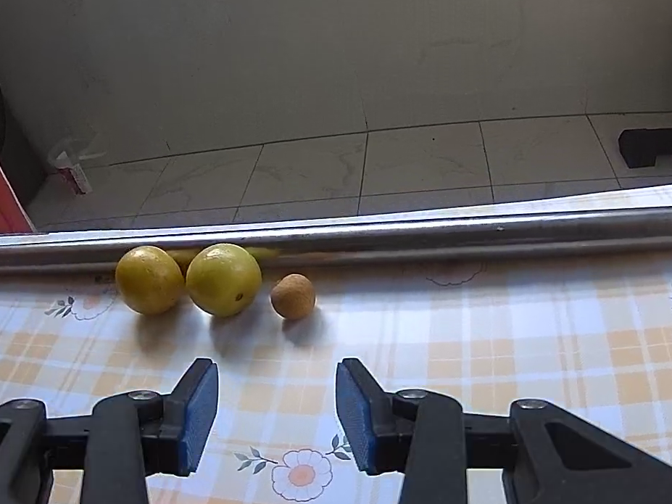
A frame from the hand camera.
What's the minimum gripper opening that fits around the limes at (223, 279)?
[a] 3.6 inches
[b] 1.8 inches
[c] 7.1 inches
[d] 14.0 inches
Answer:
b
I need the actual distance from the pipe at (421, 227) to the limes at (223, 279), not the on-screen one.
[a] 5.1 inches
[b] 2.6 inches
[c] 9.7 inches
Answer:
a
